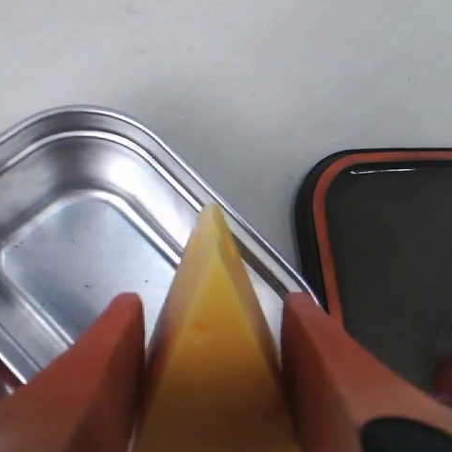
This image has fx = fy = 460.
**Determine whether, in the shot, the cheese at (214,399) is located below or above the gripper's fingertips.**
below

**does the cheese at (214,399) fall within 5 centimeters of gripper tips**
yes

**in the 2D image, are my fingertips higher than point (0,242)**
no

